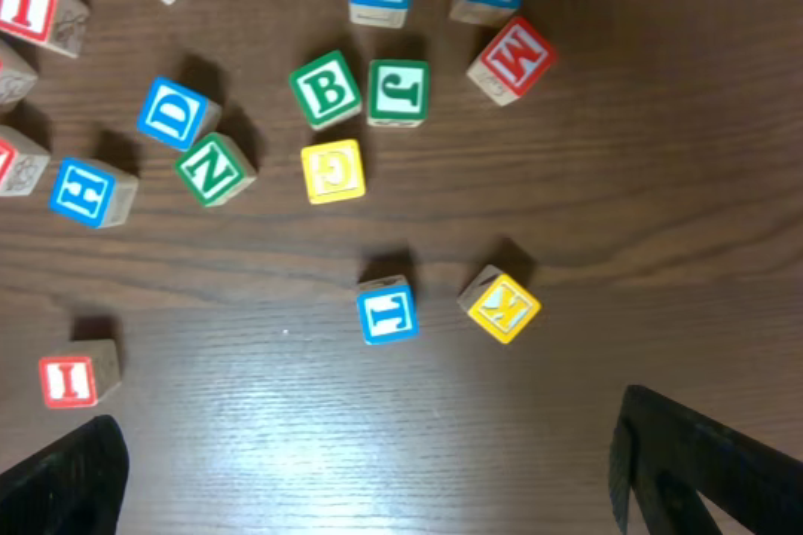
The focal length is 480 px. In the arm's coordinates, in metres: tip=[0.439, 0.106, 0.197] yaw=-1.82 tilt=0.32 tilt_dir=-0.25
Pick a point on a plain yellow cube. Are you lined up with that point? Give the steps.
Plain yellow cube: pixel (335, 179)
Going straight down, the gripper lands at: (356, 287)
Offset right in the image ≈ -0.011 m
Offset up in the image ≈ 0.062 m
Image right, in the arm's axes = (cos(yaw), sin(yaw)) = (cos(-1.82), sin(-1.82)) = (-0.247, -0.969)
Image up, in the arm's axes = (-sin(yaw), cos(yaw)) = (0.969, -0.247)
Move = offset right × image right + offset up × image up = -0.011 × (-0.247, -0.969) + 0.062 × (0.969, -0.247) = (0.063, -0.005) m
New position = tip + move = (0.439, 0.106) + (0.063, -0.005) = (0.502, 0.101) m
Distance to move = √(0.063² + (-0.005)²) = 0.063 m
Lined up (within 0.02 m)? 0.063 ≥ 0.02, so no
